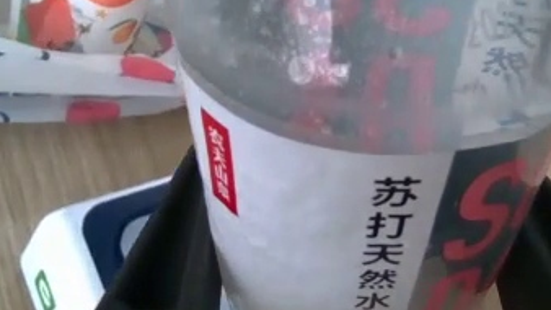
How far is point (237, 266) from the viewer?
0.294 ft

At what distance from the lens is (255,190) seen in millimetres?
72

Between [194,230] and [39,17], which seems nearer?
[194,230]

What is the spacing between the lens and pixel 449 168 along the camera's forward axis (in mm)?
62

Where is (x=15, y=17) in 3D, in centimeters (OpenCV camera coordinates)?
(-13.4, -7.1, 28.5)

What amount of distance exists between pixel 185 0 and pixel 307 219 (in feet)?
0.108

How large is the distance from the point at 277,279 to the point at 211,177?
0.020 m

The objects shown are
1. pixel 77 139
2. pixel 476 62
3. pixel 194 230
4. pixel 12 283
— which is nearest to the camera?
pixel 476 62

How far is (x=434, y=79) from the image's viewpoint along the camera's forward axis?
60 mm

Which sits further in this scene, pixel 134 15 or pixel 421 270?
pixel 134 15

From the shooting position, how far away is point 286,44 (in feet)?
0.207

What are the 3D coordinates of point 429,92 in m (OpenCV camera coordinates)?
(0.018, -0.007, 0.060)

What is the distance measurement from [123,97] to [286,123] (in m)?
0.229

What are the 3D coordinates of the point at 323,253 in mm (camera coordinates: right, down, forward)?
(7, 14, 75)

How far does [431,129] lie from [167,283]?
50mm

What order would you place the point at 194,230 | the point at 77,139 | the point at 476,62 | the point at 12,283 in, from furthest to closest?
the point at 77,139
the point at 12,283
the point at 194,230
the point at 476,62

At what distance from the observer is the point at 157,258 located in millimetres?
89

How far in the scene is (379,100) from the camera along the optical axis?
0.199 feet

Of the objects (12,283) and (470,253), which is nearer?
(470,253)

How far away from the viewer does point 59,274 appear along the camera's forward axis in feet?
0.713

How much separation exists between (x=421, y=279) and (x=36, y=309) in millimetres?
210

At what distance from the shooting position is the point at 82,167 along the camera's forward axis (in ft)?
0.964
